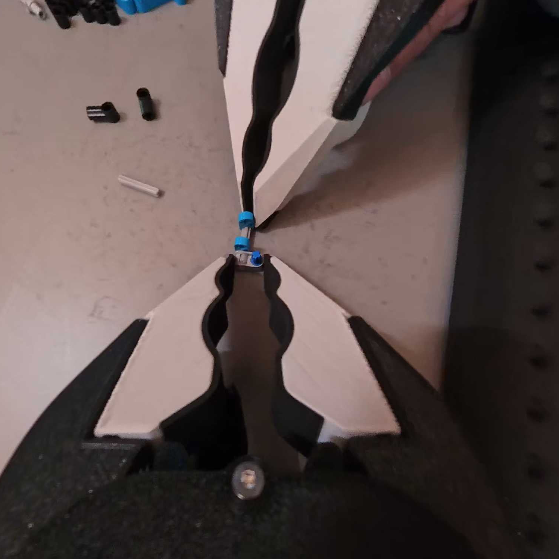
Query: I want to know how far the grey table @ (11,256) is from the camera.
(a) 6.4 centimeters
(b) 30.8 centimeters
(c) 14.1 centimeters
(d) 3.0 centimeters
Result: c
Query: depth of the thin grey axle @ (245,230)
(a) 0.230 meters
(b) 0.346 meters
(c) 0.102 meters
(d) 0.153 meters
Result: d
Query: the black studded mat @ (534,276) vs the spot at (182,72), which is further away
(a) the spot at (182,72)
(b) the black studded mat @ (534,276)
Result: a
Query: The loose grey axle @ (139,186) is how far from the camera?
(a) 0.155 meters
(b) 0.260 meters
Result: a
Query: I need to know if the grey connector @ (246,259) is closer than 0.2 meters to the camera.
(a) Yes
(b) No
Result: a
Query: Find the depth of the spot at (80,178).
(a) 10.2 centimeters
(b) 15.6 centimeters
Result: b
